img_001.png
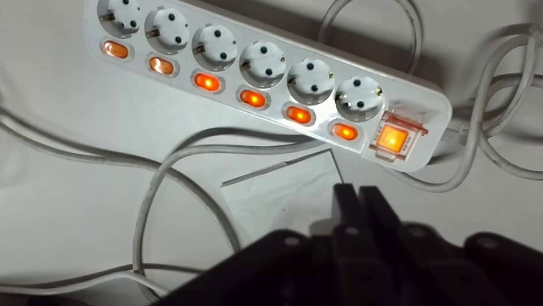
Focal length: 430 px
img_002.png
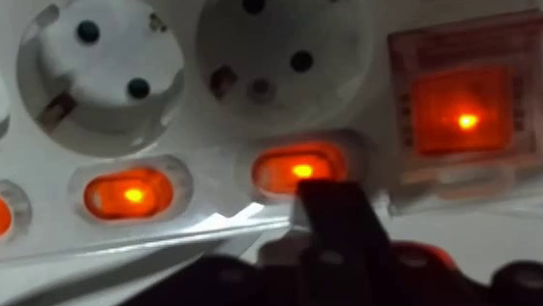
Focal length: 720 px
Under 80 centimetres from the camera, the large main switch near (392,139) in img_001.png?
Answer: yep
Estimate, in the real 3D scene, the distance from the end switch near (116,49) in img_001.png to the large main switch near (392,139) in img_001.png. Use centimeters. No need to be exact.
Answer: distance from the end switch near (116,49) in img_001.png to the large main switch near (392,139) in img_001.png is roughly 25 centimetres
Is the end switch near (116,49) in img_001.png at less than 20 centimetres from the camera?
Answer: nope
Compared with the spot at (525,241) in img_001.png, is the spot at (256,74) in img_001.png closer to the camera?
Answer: yep
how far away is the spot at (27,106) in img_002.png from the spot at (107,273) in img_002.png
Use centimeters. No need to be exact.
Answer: The estimated distance from the spot at (27,106) in img_002.png to the spot at (107,273) in img_002.png is 9 centimetres.
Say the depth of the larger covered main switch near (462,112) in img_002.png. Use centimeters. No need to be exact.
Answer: In camera coordinates, the larger covered main switch near (462,112) in img_002.png has a depth of 17 centimetres.
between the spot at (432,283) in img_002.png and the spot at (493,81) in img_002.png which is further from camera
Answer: Comparing how far the spot at (432,283) in img_002.png and the spot at (493,81) in img_002.png are from the camera, the farther is the spot at (493,81) in img_002.png.
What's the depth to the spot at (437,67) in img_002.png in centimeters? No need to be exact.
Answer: The estimated depth of the spot at (437,67) in img_002.png from the camera is 16 centimetres.
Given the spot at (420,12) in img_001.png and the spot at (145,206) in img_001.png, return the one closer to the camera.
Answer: Between the spot at (420,12) in img_001.png and the spot at (145,206) in img_001.png, the lens is nearest to the spot at (420,12) in img_001.png.
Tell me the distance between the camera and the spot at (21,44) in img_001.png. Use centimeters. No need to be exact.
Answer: Relative to the camera, the spot at (21,44) in img_001.png sits at a depth of 43 centimetres.
